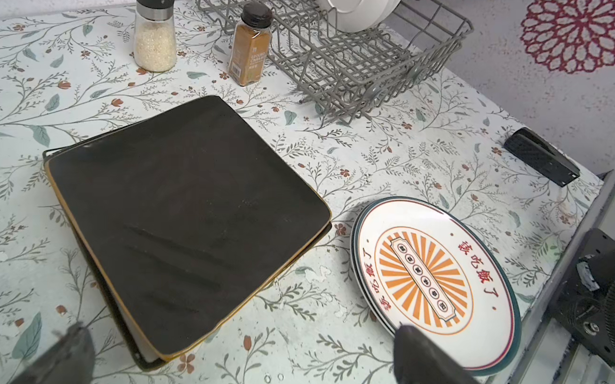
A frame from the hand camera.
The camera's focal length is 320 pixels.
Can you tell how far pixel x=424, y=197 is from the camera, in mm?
Approximately 484 millimeters.

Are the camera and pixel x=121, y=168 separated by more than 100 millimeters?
Yes.

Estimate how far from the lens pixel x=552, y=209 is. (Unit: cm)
Looks like 56.9 centimeters.

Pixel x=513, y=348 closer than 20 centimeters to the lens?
No.

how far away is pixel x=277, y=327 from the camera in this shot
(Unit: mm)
Around 308 millimeters.

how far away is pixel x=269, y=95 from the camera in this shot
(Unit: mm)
497 millimeters or so.

